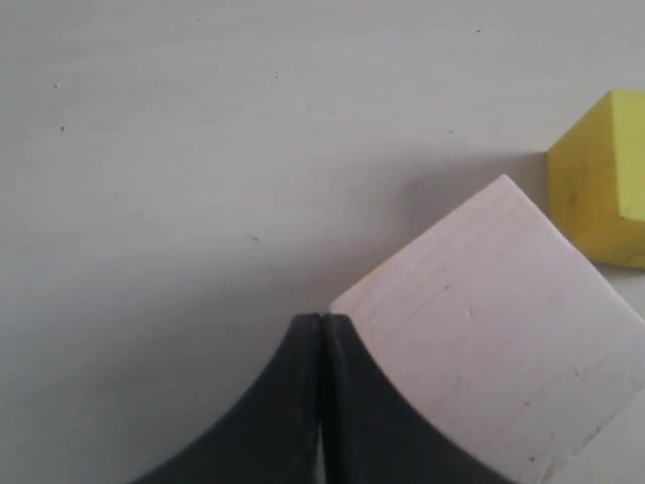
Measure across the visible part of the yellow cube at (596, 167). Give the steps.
Actual size ≈ 7.4 cm
Opposite edges: (596, 104), (596, 260)
Apparent size = 260 − 104 = 156 px
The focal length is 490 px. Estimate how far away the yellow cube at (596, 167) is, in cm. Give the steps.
Distance = focal length × actual size ÷ apparent size = 490 × 7.4 ÷ 156 = 23.2 cm
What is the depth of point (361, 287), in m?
0.164
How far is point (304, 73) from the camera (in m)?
0.282
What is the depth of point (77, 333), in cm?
23.1
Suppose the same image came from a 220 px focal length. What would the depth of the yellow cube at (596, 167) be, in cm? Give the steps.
Distance = focal length × actual size ÷ apparent size = 220 × 7.4 ÷ 156 = 10.4 cm
